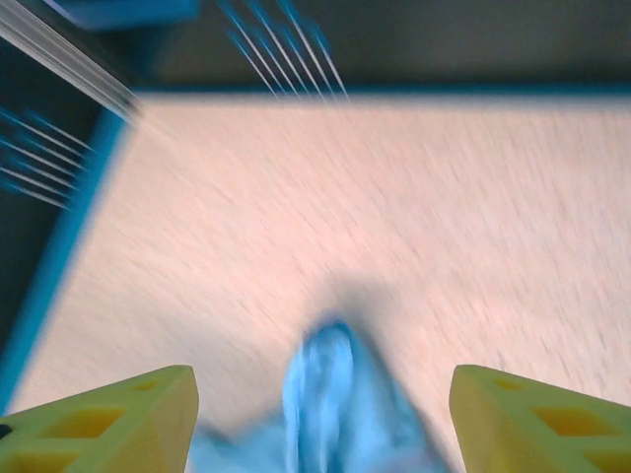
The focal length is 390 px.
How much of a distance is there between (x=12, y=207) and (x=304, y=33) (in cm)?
50.7

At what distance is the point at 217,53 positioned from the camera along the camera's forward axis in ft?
1.640

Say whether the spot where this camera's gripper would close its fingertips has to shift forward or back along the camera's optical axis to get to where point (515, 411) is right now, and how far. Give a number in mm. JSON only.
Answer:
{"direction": "back", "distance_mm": 27}

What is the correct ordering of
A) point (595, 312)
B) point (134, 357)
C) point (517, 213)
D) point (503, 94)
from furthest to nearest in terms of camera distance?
1. point (134, 357)
2. point (503, 94)
3. point (517, 213)
4. point (595, 312)

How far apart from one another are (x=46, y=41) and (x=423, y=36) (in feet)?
1.766

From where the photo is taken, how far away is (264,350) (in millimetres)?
426

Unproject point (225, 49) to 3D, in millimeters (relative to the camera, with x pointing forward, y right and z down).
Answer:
(486, -116, -242)

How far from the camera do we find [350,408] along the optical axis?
357 mm

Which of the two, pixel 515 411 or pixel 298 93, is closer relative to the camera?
pixel 515 411

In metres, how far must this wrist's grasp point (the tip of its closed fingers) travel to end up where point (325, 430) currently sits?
0.292

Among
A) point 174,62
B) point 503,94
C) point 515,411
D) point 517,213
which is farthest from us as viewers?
point 174,62

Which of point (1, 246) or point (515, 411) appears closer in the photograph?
point (515, 411)

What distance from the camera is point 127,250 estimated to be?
556 millimetres

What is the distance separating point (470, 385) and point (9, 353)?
74.4 centimetres

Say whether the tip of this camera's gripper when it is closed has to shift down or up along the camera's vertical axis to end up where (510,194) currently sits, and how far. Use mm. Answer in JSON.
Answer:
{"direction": "up", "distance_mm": 79}

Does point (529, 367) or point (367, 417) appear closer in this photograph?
point (529, 367)

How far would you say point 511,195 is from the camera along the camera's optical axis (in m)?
0.375

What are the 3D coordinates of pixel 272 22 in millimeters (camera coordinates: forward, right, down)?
(418, -48, -238)

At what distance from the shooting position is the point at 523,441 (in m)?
0.062

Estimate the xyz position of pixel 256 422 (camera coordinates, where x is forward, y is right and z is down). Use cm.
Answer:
(40.4, -6.3, 19.2)

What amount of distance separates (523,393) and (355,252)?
34.7 centimetres

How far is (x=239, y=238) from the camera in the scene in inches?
19.12

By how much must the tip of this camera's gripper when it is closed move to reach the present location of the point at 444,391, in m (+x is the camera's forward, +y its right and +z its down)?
(0.253, 0.113, 0.102)

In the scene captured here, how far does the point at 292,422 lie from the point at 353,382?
2.77 inches

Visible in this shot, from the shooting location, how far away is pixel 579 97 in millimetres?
377

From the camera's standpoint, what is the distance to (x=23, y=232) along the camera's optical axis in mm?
598

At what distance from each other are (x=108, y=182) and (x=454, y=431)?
0.599 m
